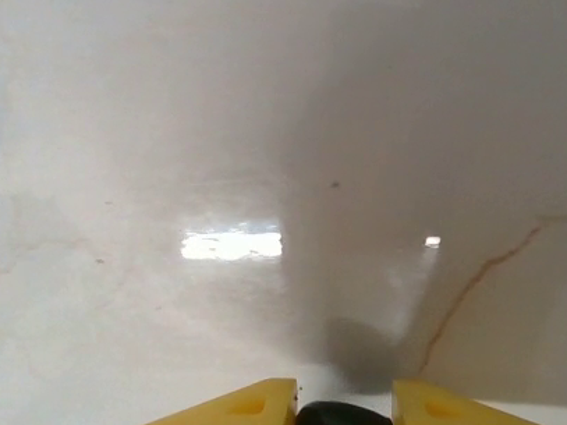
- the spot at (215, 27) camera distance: 0.07 metres.
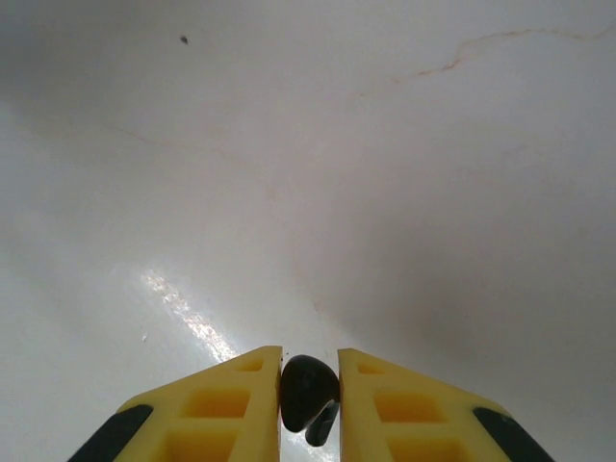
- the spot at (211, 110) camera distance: 0.15 metres.
